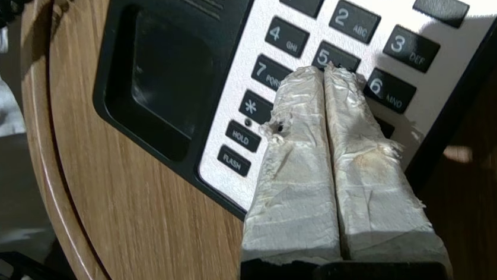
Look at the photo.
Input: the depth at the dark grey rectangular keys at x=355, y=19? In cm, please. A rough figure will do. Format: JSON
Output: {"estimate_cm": 12}
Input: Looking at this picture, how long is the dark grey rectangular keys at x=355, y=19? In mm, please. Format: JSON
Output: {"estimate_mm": 14}
